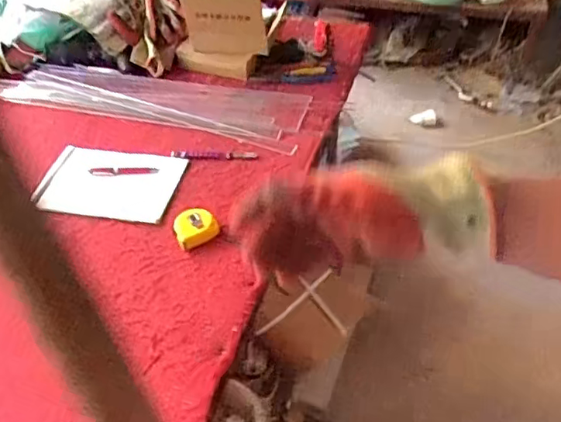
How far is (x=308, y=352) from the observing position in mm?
1643

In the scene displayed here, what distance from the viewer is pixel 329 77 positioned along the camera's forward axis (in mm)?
1360

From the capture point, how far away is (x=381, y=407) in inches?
65.86

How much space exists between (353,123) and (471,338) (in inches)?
49.10

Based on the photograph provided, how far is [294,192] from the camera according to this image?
0.499 m

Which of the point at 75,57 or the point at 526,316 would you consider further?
the point at 526,316

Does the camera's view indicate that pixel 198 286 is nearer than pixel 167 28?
Yes

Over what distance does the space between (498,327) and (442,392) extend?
26.3cm

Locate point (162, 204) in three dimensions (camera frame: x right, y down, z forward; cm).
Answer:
(-22.3, -1.2, 106.5)

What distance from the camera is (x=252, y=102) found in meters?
1.286

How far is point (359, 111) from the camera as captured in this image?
2688 mm

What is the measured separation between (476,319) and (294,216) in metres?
1.382

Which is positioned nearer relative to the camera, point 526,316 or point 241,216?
point 241,216

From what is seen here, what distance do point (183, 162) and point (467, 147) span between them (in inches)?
75.35

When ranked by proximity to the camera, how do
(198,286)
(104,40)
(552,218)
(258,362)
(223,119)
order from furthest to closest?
(258,362) > (104,40) > (223,119) > (198,286) > (552,218)

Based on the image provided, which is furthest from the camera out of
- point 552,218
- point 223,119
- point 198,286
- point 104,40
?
point 104,40

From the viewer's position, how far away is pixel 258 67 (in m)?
1.405

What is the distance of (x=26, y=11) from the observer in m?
1.407

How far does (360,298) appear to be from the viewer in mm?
1666

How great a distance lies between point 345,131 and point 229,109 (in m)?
1.216

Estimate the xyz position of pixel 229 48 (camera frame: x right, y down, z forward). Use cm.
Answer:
(-12.7, -40.6, 140.8)

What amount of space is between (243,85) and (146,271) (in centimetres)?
58.6

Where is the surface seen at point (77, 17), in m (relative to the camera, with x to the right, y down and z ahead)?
(-0.507, -0.484, 1.409)
